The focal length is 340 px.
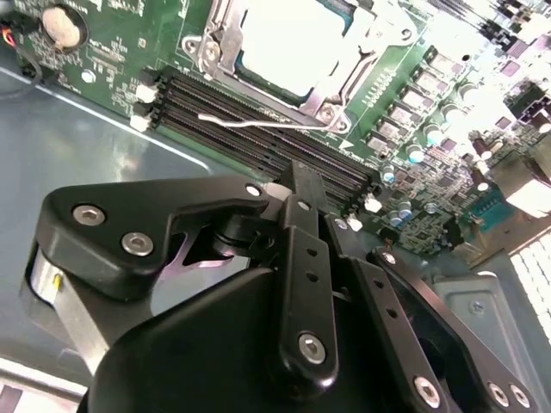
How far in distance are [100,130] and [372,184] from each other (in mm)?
168

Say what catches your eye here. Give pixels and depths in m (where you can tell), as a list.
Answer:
- cpu [293,47]: 0.168 m
- thin wire lever [245,123]

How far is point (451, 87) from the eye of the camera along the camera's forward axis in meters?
0.176

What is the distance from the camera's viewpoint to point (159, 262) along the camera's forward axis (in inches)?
2.87

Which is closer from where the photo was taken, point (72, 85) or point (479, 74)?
point (479, 74)

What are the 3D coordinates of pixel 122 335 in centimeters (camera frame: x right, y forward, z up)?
(-2.8, 6.1, -2.4)

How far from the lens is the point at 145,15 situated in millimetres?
176

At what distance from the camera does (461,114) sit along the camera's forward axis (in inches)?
6.97

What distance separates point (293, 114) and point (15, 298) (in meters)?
0.156

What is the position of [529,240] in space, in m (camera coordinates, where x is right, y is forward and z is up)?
(0.142, 0.187, -0.020)

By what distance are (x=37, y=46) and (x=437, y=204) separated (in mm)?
265

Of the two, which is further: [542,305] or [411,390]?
[542,305]

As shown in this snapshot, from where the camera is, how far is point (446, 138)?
19.4 centimetres

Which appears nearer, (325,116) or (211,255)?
(211,255)

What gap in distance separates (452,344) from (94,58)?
8.76 inches

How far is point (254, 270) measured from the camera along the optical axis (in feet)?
0.296

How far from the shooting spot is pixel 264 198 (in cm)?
11.7

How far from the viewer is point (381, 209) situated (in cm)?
23.4
